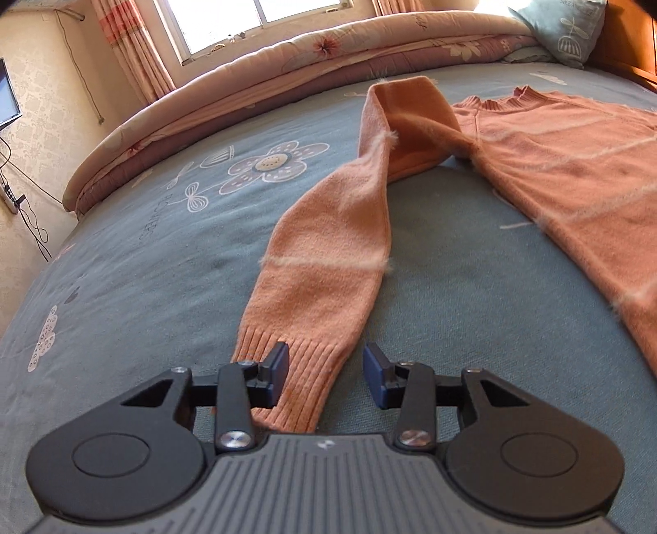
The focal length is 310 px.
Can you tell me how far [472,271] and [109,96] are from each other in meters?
2.799

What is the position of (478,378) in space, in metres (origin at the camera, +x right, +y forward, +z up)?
(0.049, 0.085, -0.033)

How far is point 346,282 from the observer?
203 mm

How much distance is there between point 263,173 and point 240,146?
0.673 feet

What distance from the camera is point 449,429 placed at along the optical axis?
0.405 ft

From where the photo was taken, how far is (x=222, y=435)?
0.203ft

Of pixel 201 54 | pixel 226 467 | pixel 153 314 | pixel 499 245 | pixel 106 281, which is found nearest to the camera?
pixel 226 467

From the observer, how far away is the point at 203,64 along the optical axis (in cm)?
183.9

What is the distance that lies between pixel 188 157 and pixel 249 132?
0.170 metres

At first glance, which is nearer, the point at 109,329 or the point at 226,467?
the point at 226,467

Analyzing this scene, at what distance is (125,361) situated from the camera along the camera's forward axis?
227 millimetres

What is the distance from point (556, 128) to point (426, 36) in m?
0.696

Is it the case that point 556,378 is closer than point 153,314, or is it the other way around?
point 556,378

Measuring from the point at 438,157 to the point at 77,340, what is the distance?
1.535 feet

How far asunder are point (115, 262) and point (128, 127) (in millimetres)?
643

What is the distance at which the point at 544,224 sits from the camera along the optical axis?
0.602 ft

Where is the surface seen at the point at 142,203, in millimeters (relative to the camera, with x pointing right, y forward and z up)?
(-378, 541, 150)

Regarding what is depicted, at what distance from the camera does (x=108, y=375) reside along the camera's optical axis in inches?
8.69

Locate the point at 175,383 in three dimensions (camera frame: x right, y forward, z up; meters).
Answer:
(-0.046, 0.083, -0.033)

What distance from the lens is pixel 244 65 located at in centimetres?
71.4

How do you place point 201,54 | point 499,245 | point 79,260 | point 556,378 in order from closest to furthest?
1. point 556,378
2. point 499,245
3. point 79,260
4. point 201,54

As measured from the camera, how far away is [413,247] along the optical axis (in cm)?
22.1

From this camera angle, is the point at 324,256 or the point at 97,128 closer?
the point at 324,256
